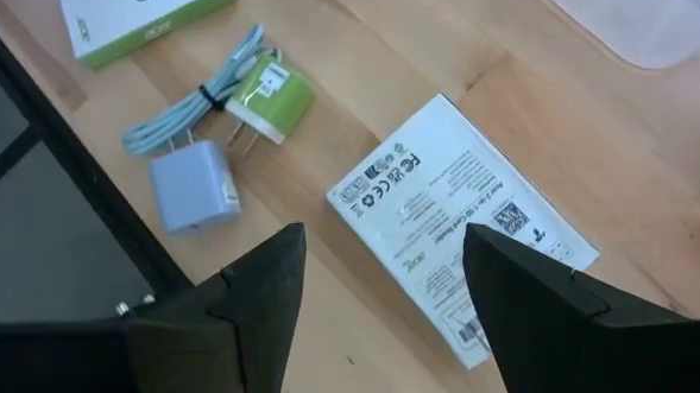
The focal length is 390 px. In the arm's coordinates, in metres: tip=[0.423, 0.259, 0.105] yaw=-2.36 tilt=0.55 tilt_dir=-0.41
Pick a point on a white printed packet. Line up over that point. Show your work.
White printed packet: pixel (428, 215)
Where the gripper would land: (415, 241)
Offset right in the image ≈ 0.007 m
Offset up in the image ≈ 0.013 m
Image right, in the arm's axes = (cos(yaw), sin(yaw)) = (cos(-2.36), sin(-2.36)) = (-0.710, -0.704)
Image up, in the arm's axes = (-sin(yaw), cos(yaw)) = (0.704, -0.710)
Move = offset right × image right + offset up × image up = 0.007 × (-0.710, -0.704) + 0.013 × (0.704, -0.710) = (0.004, -0.014) m
New position = tip + move = (0.423, 0.259) + (0.004, -0.014) = (0.427, 0.245) m
Distance to move = √(0.004² + (-0.014)²) = 0.015 m
Already lined up (within 0.02 m)? 0.015 < 0.02, so yes
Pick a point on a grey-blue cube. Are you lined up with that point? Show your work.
Grey-blue cube: pixel (195, 191)
Where the gripper would land: (415, 241)
Offset right in the image ≈ -0.117 m
Offset up in the image ≈ 0.026 m
Image right, in the arm's axes = (cos(yaw), sin(yaw)) = (cos(-2.36), sin(-2.36)) = (-0.710, -0.704)
Image up, in the arm's axes = (-sin(yaw), cos(yaw)) = (0.704, -0.710)
Move = offset right × image right + offset up × image up = -0.117 × (-0.710, -0.704) + 0.026 × (0.704, -0.710) = (0.101, 0.064) m
New position = tip + move = (0.423, 0.259) + (0.101, 0.064) = (0.524, 0.323) m
Distance to move = √(0.101² + 0.064²) = 0.120 m
Lined up (within 0.02 m)? 0.120 ≥ 0.02, so no
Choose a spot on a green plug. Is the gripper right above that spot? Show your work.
Green plug: pixel (267, 90)
Where the gripper would land: (415, 241)
Offset right in the image ≈ -0.076 m
Offset up in the image ≈ 0.080 m
Image right, in the arm's axes = (cos(yaw), sin(yaw)) = (cos(-2.36), sin(-2.36)) = (-0.710, -0.704)
Image up, in the arm's axes = (-sin(yaw), cos(yaw)) = (0.704, -0.710)
Move = offset right × image right + offset up × image up = -0.076 × (-0.710, -0.704) + 0.080 × (0.704, -0.710) = (0.110, -0.003) m
New position = tip + move = (0.423, 0.259) + (0.110, -0.003) = (0.533, 0.256) m
Distance to move = √(0.110² + (-0.003)²) = 0.110 m
Lined up (within 0.02 m)? 0.110 ≥ 0.02, so no
